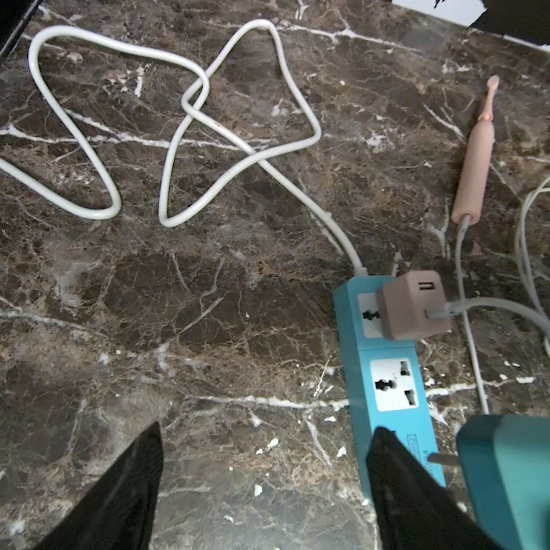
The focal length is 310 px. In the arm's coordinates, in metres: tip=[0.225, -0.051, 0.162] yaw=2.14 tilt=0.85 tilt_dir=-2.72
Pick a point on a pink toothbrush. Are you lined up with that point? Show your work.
Pink toothbrush: at (476, 165)
Going straight down, the gripper lands at: (227, 413)
Error right in the picture ≈ 0.261 m
Error up in the picture ≈ 0.228 m
Picture right, in the arm's axes = (cos(yaw), sin(yaw)) = (cos(2.14), sin(2.14)) = (-0.539, 0.842)
Picture up, in the arm's axes = (-sin(yaw), cos(yaw)) = (-0.842, -0.539)
Move = error right × picture right + error up × picture up = 0.261 × (-0.539, 0.842) + 0.228 × (-0.842, -0.539) = (-0.333, 0.097) m
Target = tip + move = (0.225, -0.051) + (-0.333, 0.097) = (-0.108, 0.046) m
Length of the move = √((-0.333)² + 0.097²) = 0.347 m
Lined up (within 0.02 m)? 0.347 ≥ 0.02, so no
